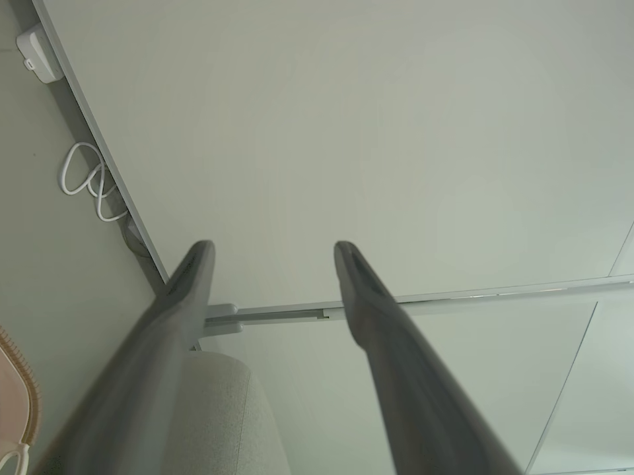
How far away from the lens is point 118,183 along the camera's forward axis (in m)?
0.717

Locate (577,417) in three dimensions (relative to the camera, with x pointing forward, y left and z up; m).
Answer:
(1.263, -0.973, -0.676)

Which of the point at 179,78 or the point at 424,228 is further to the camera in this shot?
the point at 424,228

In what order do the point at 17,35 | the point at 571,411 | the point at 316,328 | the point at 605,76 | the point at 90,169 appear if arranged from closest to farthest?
the point at 17,35 → the point at 605,76 → the point at 90,169 → the point at 316,328 → the point at 571,411

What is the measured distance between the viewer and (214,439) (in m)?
0.559

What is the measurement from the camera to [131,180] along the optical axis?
28.19 inches

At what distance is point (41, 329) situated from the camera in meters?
0.544

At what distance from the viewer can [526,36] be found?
1.921ft

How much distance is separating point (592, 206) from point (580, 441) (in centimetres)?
115.4

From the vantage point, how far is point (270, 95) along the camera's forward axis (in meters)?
0.625

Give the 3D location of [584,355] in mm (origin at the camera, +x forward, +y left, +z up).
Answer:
(1055, -830, -366)

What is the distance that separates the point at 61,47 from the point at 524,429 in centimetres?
188.2

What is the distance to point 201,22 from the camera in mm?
549

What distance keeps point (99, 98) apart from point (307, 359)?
3.097 feet

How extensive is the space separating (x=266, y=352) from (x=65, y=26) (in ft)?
3.273

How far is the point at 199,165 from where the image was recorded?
701 millimetres

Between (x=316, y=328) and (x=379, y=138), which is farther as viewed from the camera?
(x=316, y=328)

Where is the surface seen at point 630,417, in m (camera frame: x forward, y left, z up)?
(1.270, -1.187, -0.683)

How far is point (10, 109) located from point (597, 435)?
7.016ft

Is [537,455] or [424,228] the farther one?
[537,455]

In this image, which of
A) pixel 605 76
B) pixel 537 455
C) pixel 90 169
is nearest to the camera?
pixel 605 76

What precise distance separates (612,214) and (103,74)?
117.3 centimetres

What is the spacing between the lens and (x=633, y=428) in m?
1.323
